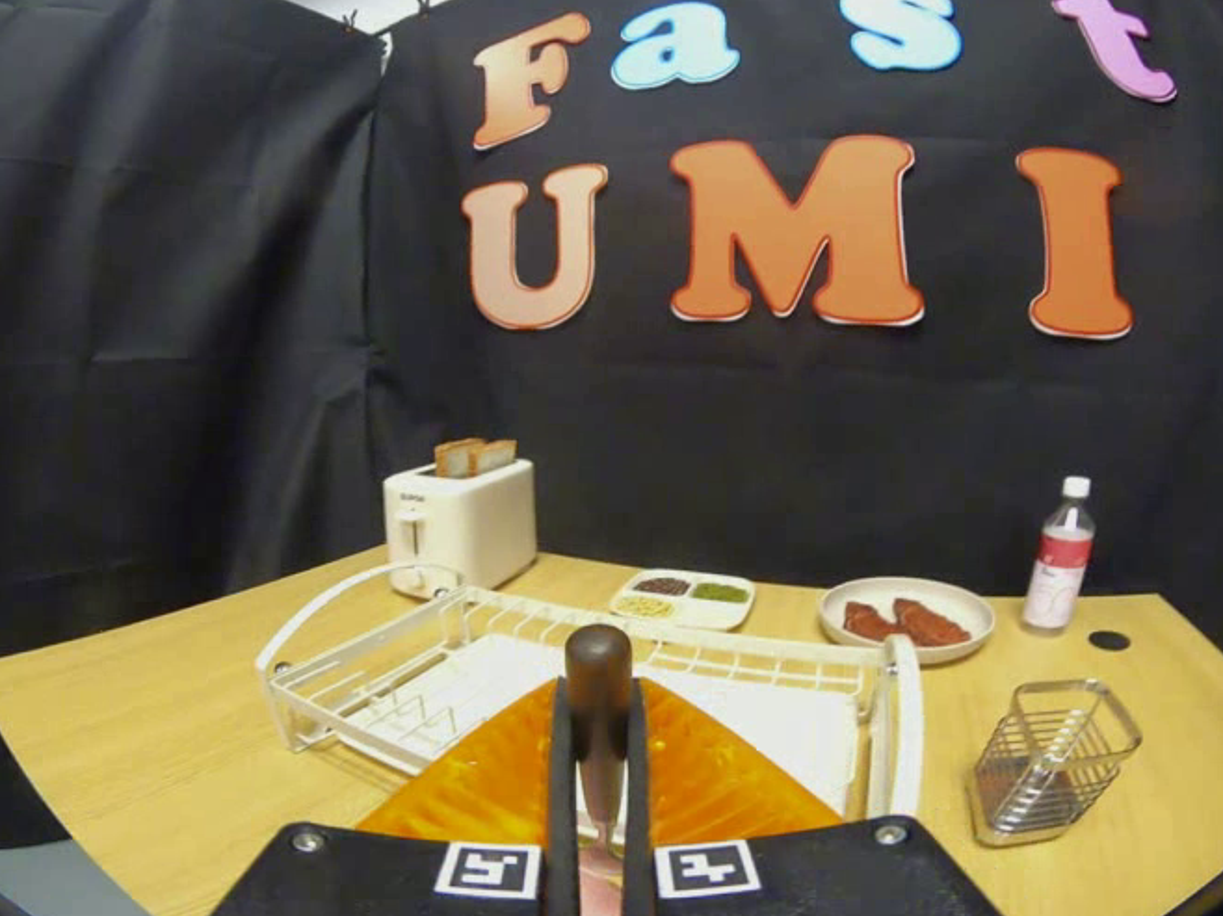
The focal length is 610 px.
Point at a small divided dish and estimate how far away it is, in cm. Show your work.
Position in the image: (684, 599)
Edges: (617, 591), (752, 607)
Span in the image = √((752 − 617)² + (607 − 591)²) = 136 px
Physical span ≈ 14.7 cm
Depth = focal length × physical span / span in the image = 610 × 14.7 / 136 = 65.9 cm
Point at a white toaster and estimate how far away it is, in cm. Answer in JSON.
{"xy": [461, 523], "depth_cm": 60.0}
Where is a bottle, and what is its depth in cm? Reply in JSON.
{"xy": [1060, 558], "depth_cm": 45.0}
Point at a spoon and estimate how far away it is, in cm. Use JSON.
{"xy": [597, 662], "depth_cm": 11.8}
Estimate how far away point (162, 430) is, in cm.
76.6
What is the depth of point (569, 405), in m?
0.889
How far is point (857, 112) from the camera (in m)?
0.650
